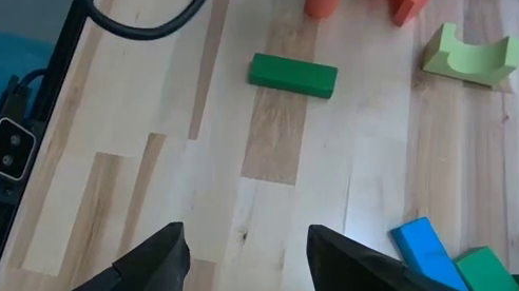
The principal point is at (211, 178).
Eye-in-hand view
[request] What is the position of the orange cylinder expressed in the camera frame? Axes: x right, y down, z forward. Answer in inches.
[reply] (3.7, -6.3, 12.5)
[request] Estimate where the green bar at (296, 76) is relative to the camera in 3D, returning x, y, z in inches with axes x right, y down, z forward.
[reply] (2.8, -3.5, 11.7)
